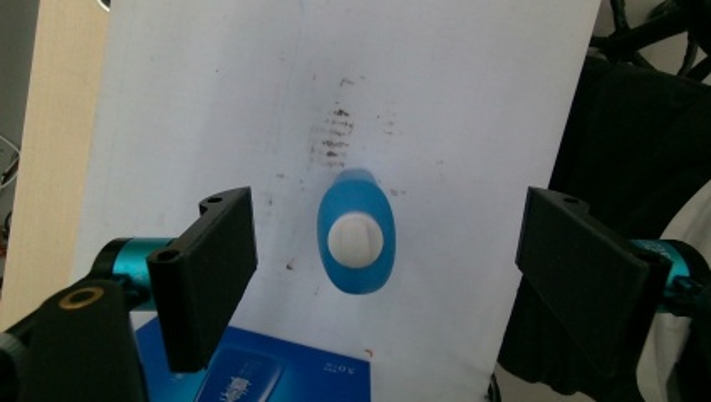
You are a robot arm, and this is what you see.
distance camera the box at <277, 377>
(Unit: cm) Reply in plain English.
The box at <277, 377> appears at a camera distance of 36.2 cm.
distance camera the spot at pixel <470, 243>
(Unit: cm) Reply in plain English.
The spot at pixel <470, 243> appears at a camera distance of 40.8 cm.
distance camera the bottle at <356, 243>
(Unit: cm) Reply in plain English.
The bottle at <356, 243> appears at a camera distance of 20.9 cm.
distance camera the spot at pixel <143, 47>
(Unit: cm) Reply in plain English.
The spot at pixel <143, 47> appears at a camera distance of 39.2 cm.
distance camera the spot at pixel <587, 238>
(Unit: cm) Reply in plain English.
The spot at pixel <587, 238> appears at a camera distance of 7.9 cm.
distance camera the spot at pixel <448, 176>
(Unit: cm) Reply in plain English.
The spot at pixel <448, 176> appears at a camera distance of 40.1 cm.
